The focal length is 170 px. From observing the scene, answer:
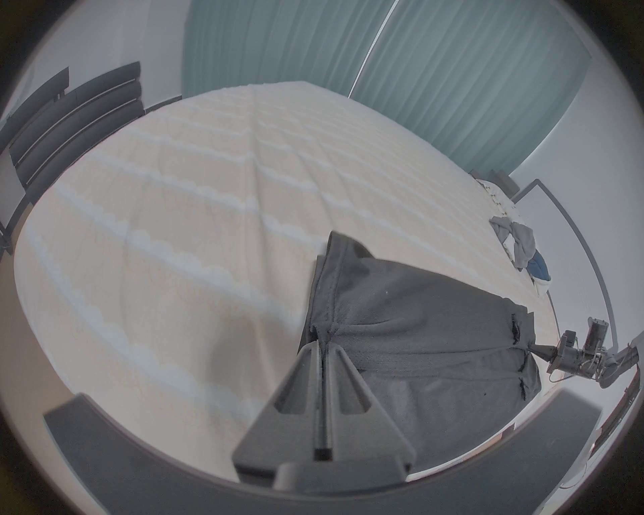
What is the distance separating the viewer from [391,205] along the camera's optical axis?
258 mm

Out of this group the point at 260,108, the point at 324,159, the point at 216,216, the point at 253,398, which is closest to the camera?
the point at 253,398

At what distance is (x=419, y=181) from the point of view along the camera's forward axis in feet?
1.22

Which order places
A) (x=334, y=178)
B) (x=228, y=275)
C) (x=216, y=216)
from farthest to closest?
(x=334, y=178) > (x=216, y=216) > (x=228, y=275)

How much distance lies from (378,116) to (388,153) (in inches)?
24.30

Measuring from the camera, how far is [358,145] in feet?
1.16

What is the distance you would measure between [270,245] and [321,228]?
5.7cm

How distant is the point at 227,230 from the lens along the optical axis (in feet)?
0.46

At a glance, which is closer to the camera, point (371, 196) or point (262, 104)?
point (371, 196)

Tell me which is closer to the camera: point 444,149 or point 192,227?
point 192,227

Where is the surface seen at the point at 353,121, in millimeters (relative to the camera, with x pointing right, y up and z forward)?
(106, 448, 478)

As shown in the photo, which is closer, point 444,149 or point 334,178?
point 334,178

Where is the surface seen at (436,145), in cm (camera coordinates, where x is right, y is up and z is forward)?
(98.9, 95.9, 114.5)

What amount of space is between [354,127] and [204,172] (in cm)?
45.9

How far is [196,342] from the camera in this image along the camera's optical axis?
9.3 centimetres

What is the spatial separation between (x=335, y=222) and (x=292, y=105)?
46.1 cm

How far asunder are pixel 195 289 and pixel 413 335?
195mm

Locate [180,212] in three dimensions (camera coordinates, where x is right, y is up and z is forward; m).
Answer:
(-0.131, 0.042, 0.133)

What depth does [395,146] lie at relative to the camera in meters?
0.48

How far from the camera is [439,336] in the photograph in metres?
0.16

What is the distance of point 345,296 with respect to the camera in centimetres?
13.9

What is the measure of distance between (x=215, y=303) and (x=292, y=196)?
0.14 metres

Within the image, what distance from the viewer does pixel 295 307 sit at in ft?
0.43
